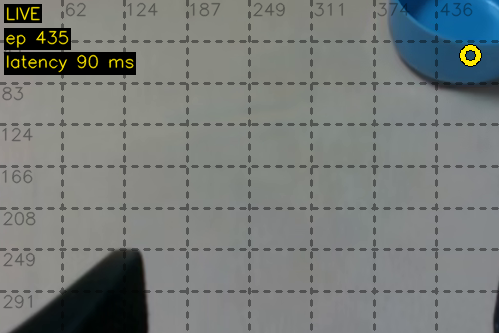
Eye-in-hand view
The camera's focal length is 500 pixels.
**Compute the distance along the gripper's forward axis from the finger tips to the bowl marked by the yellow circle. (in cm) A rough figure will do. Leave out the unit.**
27

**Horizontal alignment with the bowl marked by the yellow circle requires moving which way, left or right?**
right

